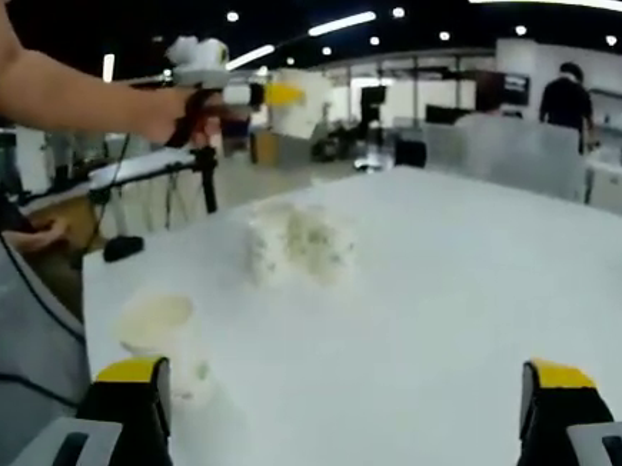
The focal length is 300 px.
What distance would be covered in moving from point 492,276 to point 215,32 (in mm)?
5414

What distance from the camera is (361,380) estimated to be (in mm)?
250

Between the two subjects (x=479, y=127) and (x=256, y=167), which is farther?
(x=256, y=167)

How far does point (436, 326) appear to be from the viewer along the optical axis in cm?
30.9

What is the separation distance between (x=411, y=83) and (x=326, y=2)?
7.412 feet

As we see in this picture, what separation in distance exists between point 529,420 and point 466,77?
5713mm

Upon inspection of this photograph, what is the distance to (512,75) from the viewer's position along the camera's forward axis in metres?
2.142

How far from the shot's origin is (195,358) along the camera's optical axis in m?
0.212

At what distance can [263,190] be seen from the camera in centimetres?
405.1

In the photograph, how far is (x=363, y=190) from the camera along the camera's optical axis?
0.873m

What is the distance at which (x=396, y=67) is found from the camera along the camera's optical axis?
16.094ft

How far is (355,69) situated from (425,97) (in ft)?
4.764

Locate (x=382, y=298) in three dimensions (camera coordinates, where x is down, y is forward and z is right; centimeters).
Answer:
(8.3, 37.2, 9.0)

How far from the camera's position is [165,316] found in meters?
0.227

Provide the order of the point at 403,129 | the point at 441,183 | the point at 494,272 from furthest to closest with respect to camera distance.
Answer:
the point at 403,129 > the point at 441,183 > the point at 494,272

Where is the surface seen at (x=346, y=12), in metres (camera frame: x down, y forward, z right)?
(-3.413, 3.752, 0.458)

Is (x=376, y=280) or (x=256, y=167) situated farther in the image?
(x=256, y=167)

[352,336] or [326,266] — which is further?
[326,266]

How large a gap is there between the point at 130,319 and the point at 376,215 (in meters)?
0.557

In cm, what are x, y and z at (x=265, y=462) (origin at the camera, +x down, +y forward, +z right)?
(16.9, 17.6, -3.9)

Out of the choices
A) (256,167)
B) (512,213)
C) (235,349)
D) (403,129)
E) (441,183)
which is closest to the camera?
(235,349)

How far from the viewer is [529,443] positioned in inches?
1.94

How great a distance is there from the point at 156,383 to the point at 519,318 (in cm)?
37.3
